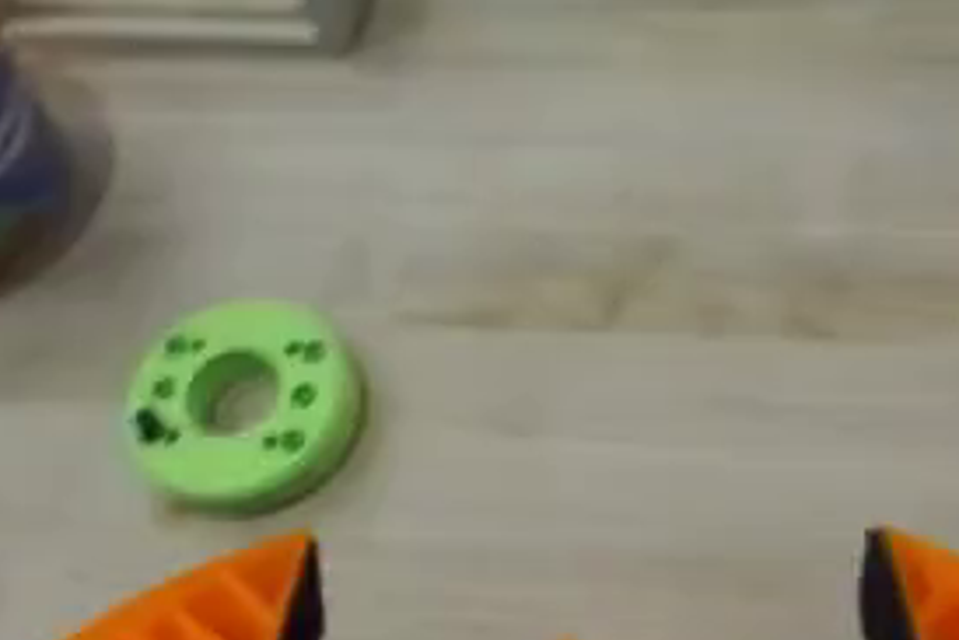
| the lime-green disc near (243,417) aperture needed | 91 millimeters |
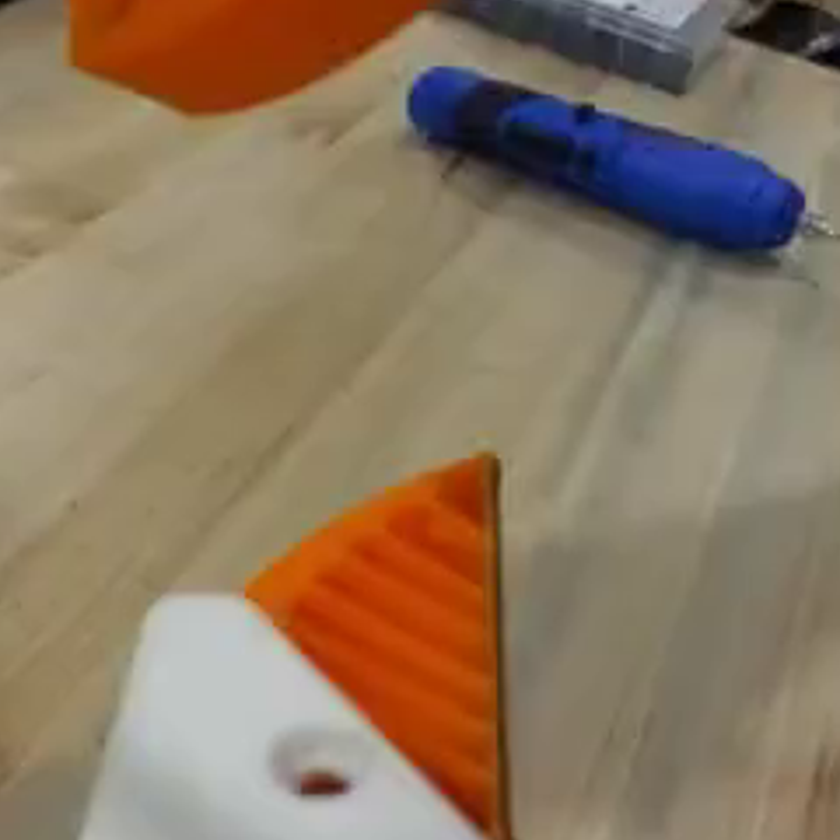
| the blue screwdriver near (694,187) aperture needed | 40 millimeters |
